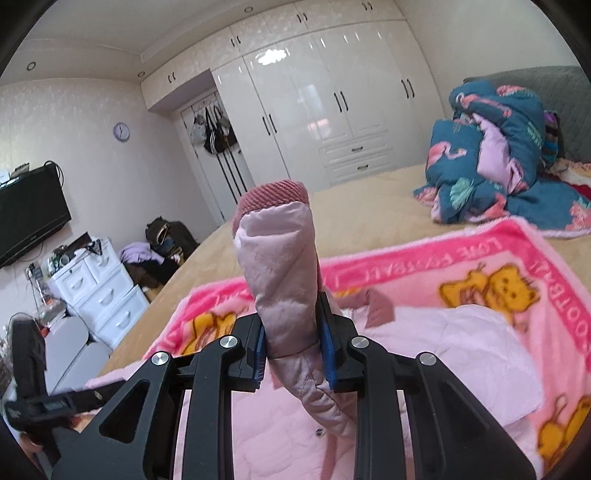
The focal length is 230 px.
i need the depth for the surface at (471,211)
Roughly 21.4 inches from the viewpoint.
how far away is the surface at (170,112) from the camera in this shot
Estimated at 103.5 inches.
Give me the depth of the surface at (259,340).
Approximately 3.3 inches.
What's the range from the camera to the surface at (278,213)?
Roughly 3.4 inches.
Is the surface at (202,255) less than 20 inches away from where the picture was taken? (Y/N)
N
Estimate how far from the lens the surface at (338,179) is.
94.6 inches, roughly.
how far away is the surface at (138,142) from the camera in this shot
78.6 inches, roughly.
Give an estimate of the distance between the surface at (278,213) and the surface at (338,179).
About 97.0 inches.
